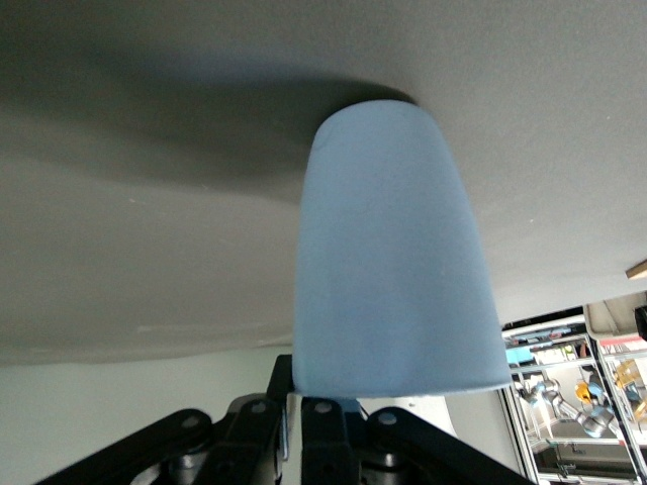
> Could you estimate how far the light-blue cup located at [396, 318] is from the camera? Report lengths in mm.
The camera is 105 mm from the light-blue cup located at [396, 318].
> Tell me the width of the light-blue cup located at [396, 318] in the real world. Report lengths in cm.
It measures about 5.8 cm.
